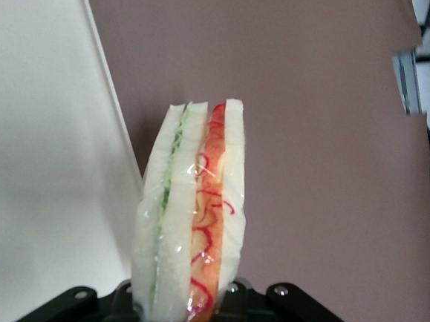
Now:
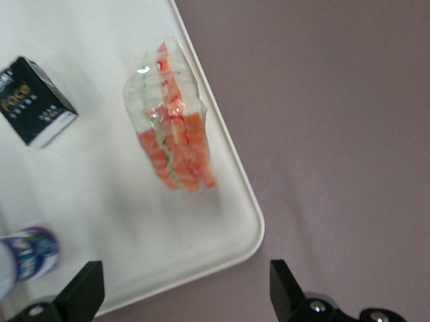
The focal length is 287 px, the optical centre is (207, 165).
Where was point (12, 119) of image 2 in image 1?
out of view
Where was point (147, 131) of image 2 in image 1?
moved
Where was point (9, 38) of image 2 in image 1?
out of view
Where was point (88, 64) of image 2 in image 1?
out of view
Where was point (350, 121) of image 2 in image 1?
[263, 191]
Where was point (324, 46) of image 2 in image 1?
[250, 113]
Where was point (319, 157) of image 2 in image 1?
hidden
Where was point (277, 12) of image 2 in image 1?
[210, 66]
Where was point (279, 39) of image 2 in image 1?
[209, 96]
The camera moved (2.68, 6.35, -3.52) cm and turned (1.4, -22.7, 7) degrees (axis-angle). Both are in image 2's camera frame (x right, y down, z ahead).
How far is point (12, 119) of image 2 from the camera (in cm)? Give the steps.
Match in image 1: out of view, so can't triangulate
Depth ≈ 26.7 cm
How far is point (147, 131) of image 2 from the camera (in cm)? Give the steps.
Match in image 1: it moved, so can't triangulate
Depth ≈ 22.9 cm
